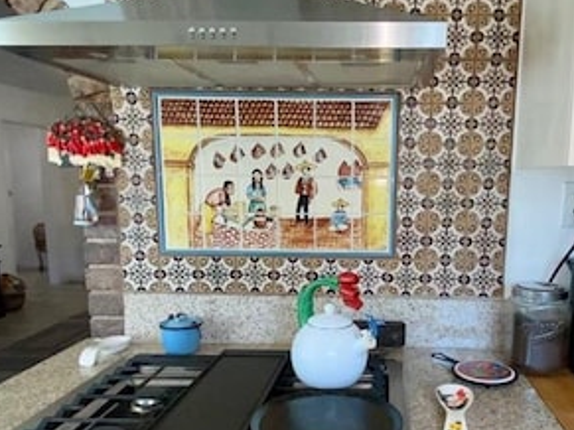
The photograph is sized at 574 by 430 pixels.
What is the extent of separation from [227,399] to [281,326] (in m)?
0.47

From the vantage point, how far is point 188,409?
112 cm

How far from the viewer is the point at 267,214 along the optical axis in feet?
5.32

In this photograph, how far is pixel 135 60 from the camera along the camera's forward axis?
1345 millimetres

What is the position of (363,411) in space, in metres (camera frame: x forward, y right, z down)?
(1.07, 0.17, 0.42)

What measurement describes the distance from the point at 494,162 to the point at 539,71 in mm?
291

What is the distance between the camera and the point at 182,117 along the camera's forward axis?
1653 mm

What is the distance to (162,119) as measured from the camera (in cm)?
167

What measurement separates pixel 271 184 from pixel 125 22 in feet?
2.05

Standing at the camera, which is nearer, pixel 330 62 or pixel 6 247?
pixel 330 62

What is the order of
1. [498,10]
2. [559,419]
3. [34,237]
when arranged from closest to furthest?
[559,419]
[498,10]
[34,237]

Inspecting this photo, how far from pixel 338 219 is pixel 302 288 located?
0.25 meters

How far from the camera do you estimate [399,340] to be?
1494 millimetres

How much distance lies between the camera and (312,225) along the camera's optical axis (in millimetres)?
1594

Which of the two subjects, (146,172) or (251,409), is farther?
(146,172)

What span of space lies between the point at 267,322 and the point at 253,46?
2.81ft

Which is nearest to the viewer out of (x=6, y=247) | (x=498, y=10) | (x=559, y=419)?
(x=559, y=419)

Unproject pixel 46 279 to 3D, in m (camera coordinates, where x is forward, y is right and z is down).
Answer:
(7.33, -3.04, 0.89)

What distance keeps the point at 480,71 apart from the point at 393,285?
68cm

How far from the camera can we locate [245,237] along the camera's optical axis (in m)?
1.64

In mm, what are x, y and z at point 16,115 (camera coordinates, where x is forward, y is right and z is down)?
(6507, -2915, -1057)

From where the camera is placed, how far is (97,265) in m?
1.76
